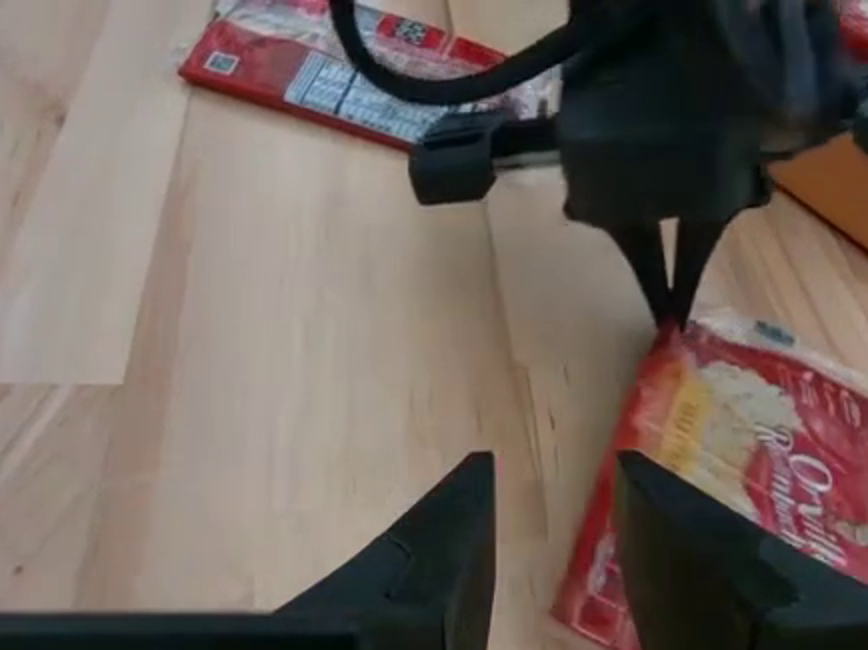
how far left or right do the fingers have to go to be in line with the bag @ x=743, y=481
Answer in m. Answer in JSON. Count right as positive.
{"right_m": 0.078}

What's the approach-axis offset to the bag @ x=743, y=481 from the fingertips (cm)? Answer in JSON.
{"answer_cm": 11.2}

